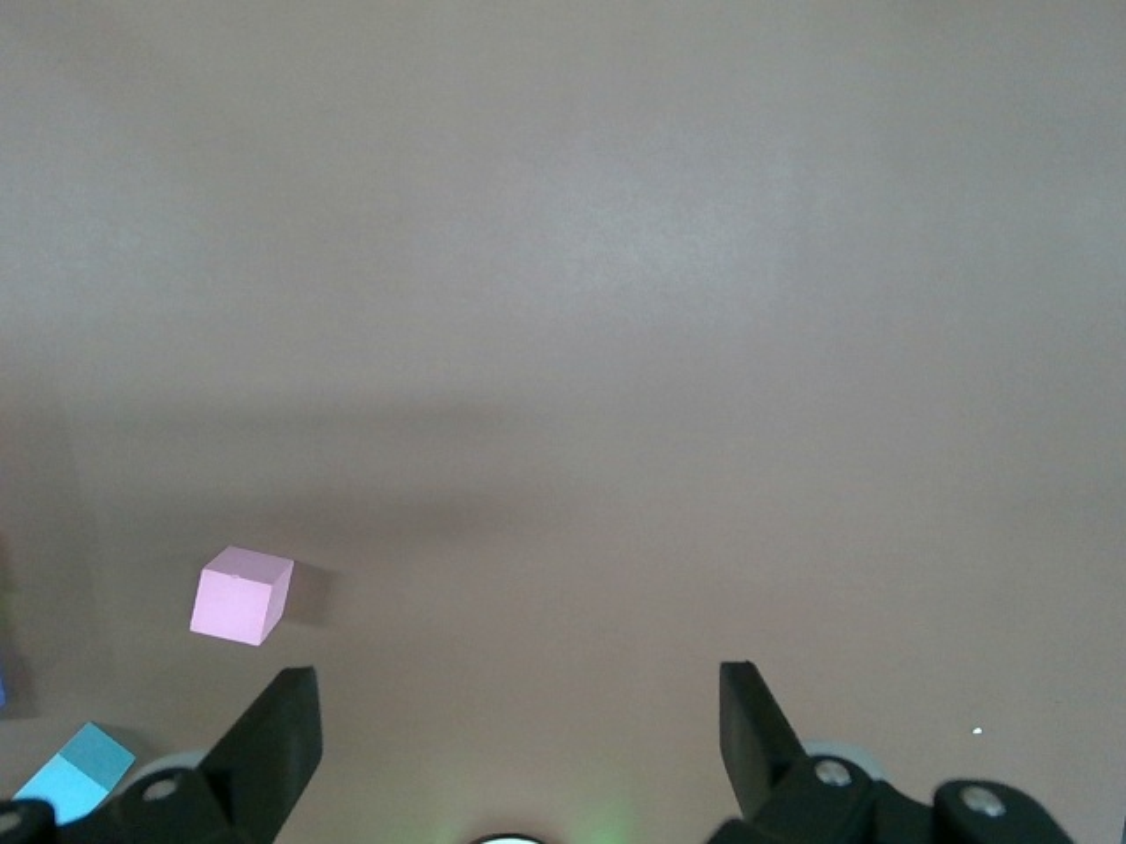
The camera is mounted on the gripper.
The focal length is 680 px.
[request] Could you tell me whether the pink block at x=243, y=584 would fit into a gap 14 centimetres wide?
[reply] Yes.
